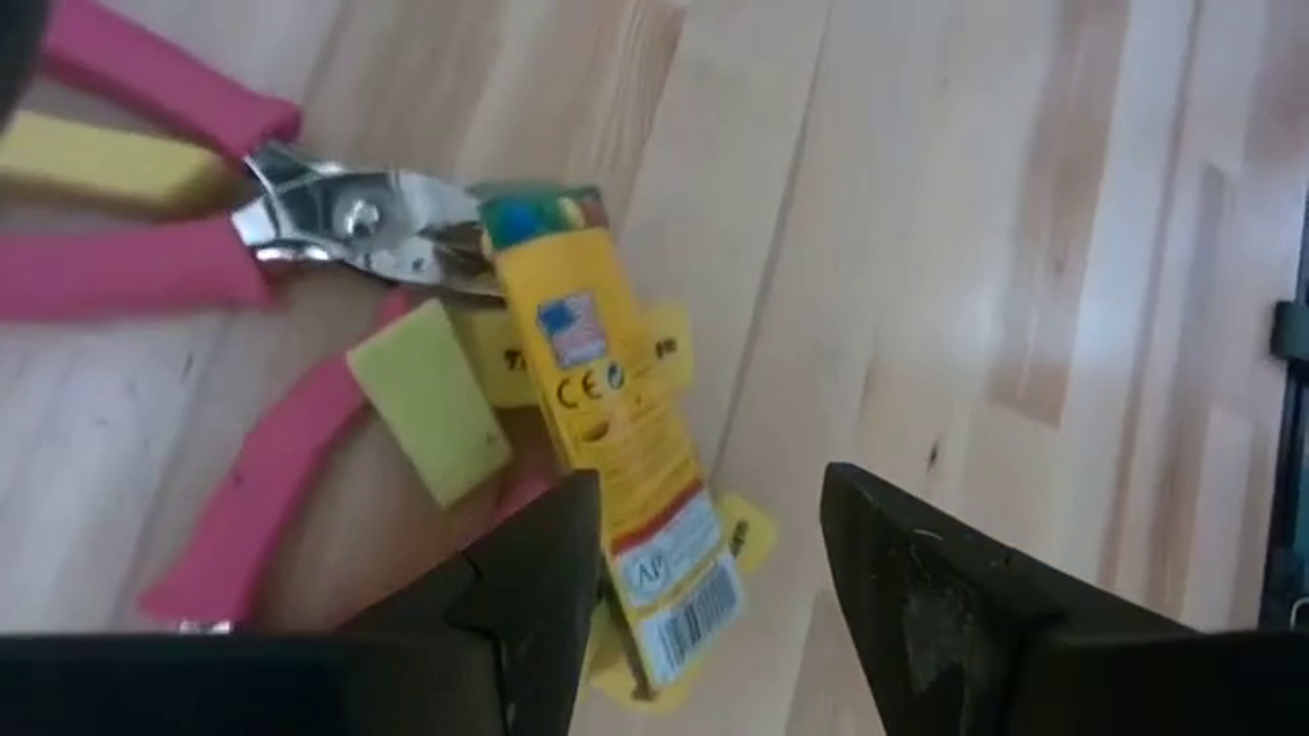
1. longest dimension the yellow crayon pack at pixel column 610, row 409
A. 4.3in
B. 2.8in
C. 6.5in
A. 4.3in
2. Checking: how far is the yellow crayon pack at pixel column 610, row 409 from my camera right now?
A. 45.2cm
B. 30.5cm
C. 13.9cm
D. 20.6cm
C. 13.9cm
